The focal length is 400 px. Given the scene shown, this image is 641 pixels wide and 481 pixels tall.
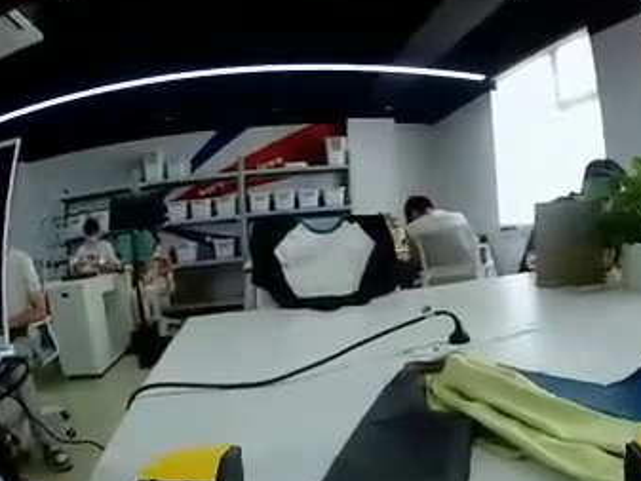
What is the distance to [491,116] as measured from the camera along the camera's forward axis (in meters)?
4.296

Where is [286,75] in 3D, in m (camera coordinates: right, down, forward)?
(-0.509, -1.973, 4.567)

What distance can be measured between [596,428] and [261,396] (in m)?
0.407

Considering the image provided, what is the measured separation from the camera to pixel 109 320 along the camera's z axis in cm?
327.0

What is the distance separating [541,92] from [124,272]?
4567 mm

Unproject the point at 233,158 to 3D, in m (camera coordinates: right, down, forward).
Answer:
(-1.247, -1.112, 5.389)

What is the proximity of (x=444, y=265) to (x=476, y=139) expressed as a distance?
2488 mm

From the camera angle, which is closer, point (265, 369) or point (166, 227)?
point (265, 369)

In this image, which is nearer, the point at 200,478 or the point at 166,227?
the point at 200,478

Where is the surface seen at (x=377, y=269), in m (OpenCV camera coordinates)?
(0.183, 0.091, 1.274)

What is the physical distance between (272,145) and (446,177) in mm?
2496

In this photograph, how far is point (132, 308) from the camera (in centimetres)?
374.4

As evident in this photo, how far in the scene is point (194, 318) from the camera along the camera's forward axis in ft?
3.659

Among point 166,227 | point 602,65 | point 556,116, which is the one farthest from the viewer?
point 166,227

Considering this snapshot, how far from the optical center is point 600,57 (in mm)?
2450

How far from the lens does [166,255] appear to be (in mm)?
4768

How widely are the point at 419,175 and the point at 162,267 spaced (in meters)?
3.659

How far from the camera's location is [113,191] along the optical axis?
16.561ft

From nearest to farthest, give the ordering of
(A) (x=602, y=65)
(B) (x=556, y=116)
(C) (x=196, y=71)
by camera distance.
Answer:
(A) (x=602, y=65) < (B) (x=556, y=116) < (C) (x=196, y=71)

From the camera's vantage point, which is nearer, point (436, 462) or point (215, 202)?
point (436, 462)

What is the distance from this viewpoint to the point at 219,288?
16.658ft

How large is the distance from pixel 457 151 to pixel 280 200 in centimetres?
245.3

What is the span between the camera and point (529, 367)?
0.474 metres
